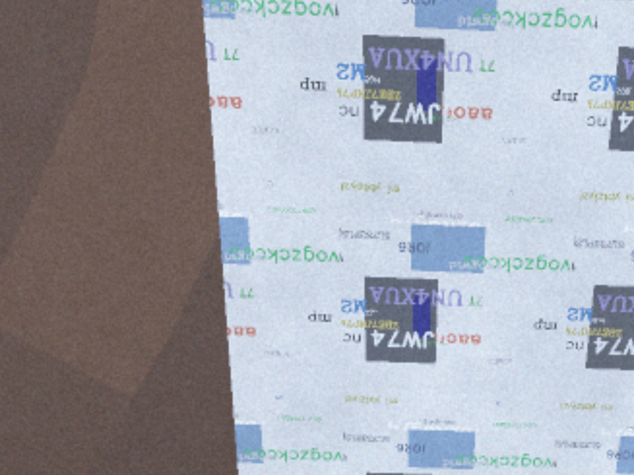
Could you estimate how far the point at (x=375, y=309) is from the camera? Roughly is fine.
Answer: about 25 centimetres
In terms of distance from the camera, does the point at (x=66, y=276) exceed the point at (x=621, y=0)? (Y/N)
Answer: Y
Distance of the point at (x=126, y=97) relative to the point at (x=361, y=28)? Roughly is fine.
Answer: about 7 centimetres
